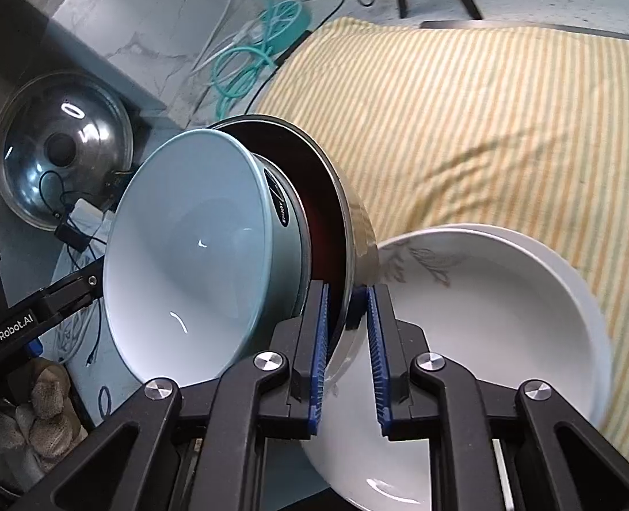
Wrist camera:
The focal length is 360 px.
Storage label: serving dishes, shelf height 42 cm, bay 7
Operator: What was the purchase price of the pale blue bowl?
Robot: The price of the bowl cannot be determined from the photo.
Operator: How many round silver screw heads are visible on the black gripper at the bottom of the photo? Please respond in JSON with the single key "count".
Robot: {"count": 4}
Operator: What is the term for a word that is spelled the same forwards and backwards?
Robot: A palindrome
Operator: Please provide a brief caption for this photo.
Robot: Robot gripper among bowls beside a striped cloth
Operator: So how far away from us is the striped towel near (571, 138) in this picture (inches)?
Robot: About 8.1 in
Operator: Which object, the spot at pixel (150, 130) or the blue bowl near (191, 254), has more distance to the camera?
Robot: The spot at pixel (150, 130)
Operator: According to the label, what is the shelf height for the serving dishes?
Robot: The shelf height for the serving dishes is 42 cm.
